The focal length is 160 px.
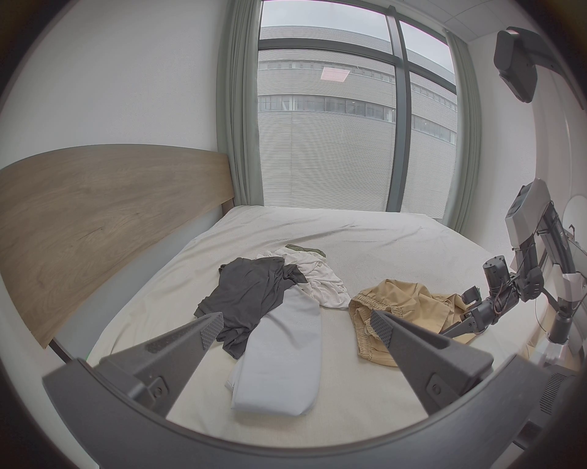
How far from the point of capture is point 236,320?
1.075ft

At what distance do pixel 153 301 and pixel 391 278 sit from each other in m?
0.798

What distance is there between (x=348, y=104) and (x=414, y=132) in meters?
0.724

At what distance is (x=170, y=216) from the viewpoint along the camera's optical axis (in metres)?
0.602

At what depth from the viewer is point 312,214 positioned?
122.0 cm

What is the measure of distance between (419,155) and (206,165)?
194.9cm

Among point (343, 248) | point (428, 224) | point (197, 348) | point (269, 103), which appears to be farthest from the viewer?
point (269, 103)

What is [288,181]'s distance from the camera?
1.470m

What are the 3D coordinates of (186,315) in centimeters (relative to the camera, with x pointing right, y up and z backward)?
(-28.8, -21.6, -35.2)

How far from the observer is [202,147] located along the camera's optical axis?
0.950 metres

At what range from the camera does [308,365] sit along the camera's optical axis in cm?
25.9

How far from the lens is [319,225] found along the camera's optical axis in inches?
38.79

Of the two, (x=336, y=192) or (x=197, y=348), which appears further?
(x=336, y=192)

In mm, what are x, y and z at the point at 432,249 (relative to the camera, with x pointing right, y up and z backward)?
(773, -80, -701)

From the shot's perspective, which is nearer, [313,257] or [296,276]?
[296,276]

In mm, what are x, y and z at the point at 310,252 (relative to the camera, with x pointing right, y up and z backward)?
(69, -65, -615)

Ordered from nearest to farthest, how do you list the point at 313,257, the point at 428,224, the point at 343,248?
the point at 313,257
the point at 343,248
the point at 428,224

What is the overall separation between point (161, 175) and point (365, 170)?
1.627m

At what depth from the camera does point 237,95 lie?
96.8cm

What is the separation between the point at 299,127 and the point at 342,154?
476 millimetres

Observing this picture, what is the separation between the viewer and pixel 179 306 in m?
0.375

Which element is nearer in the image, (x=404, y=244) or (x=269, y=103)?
(x=404, y=244)

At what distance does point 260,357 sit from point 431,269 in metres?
0.725
